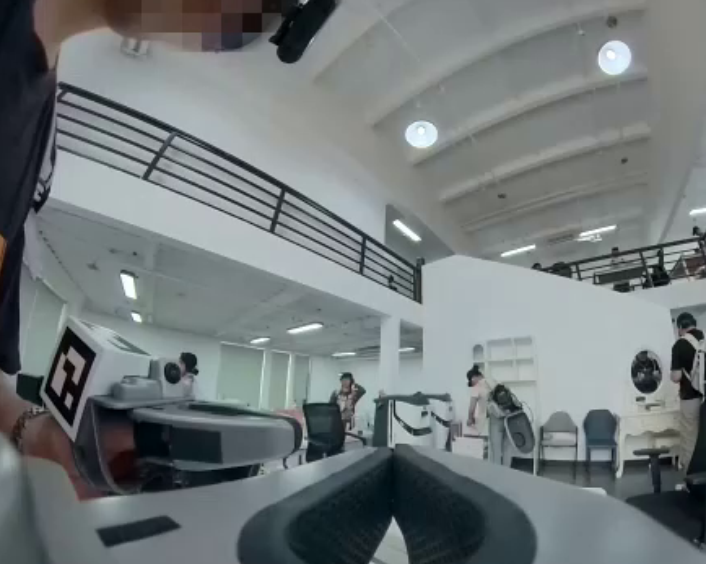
> What distance is there between point x=360, y=278 and point x=319, y=415 (feet)?
6.1 feet
> How far is point x=615, y=325 from where the picture was taken (feet)?
6.4 feet
> Please verify whether the lens is less than 5.2 feet from point x=527, y=164. (yes/no)
no
> How far away from the viewer does point x=360, y=278 sit (feet)?
11.3 feet
> So which is further, point x=539, y=216 or point x=319, y=415?
point x=539, y=216
> Measure how far point x=327, y=234 and point x=475, y=361 are from each other. Answer in feet.
8.8 feet
> Taking depth into account, what's the distance between point x=615, y=325 and point x=539, y=216 (feet)?
11.4 feet
